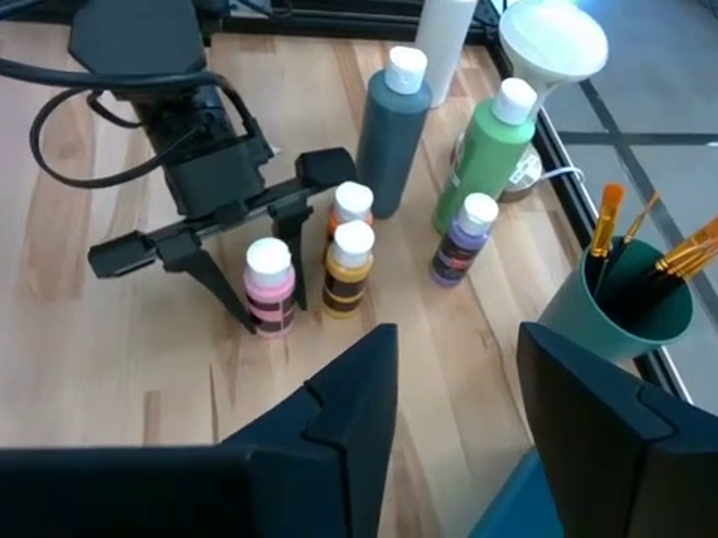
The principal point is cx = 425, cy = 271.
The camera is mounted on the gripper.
Input: Estimate the offset from the camera to the teal cup in centimetres, expressed along x forward, y left, z up.
Output: [34.7, -10.7, -3.6]
